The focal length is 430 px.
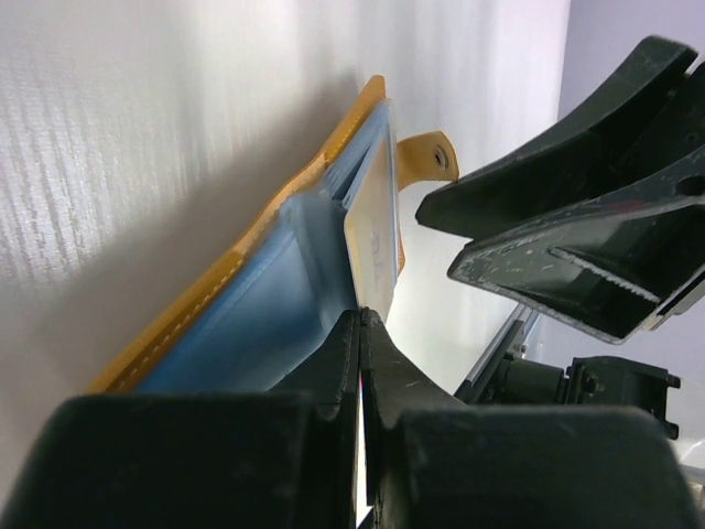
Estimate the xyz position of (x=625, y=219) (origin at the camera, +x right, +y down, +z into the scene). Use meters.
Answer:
(0.090, -0.015, 0.144)

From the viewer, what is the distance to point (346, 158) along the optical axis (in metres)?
0.142

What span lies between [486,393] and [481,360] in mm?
32

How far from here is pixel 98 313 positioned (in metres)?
0.101

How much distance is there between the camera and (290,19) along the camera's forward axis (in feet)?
0.459

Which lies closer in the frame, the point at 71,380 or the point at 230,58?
the point at 71,380

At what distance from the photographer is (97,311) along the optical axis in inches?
3.97

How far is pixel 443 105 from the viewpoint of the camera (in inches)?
9.97

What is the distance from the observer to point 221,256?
120mm

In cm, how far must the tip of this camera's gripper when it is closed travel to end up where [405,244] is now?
9.6

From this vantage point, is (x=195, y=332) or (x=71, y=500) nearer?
(x=71, y=500)

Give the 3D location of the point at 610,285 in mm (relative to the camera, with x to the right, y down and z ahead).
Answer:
(103, 8, 174)

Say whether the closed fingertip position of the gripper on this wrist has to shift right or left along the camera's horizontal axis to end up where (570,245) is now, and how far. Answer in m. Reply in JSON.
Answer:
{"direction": "right", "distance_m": 0.075}

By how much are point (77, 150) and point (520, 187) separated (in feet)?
0.519

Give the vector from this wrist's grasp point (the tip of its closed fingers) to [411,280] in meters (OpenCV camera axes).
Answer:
(0.030, -0.010, 0.102)

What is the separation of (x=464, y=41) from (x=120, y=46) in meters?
0.225

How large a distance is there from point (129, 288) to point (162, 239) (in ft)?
0.048

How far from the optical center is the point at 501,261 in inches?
6.04

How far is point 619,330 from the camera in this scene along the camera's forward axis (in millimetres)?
170

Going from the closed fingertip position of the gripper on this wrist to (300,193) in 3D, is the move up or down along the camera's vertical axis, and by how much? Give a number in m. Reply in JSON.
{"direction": "up", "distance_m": 0.041}

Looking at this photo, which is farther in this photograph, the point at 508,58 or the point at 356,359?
the point at 508,58

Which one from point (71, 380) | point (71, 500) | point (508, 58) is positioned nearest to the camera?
point (71, 500)

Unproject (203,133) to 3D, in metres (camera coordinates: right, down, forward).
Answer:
(-0.043, -0.036, 0.119)

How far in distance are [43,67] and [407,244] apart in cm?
17.9

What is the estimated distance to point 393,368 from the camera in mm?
92

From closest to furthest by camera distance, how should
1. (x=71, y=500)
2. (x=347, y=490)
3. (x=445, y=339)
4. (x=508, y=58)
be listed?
(x=71, y=500)
(x=347, y=490)
(x=445, y=339)
(x=508, y=58)

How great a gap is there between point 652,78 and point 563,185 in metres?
0.050
